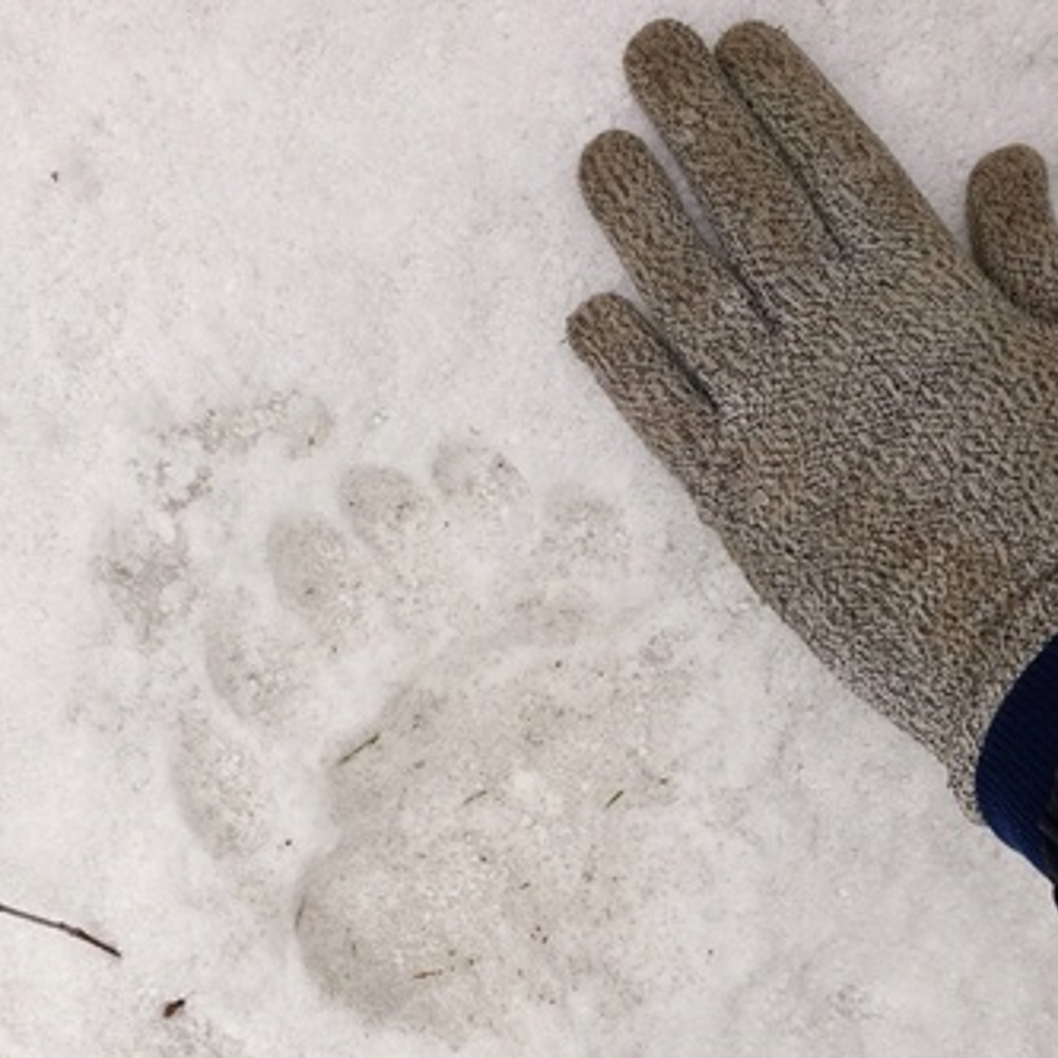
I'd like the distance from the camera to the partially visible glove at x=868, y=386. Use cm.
61.3cm
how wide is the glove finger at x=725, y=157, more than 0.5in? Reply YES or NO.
YES
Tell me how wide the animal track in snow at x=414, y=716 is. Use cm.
15.1cm
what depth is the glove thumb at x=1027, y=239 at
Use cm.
61.8cm
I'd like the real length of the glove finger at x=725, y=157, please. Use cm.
7.6cm
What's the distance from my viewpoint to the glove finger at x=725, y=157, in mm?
618mm
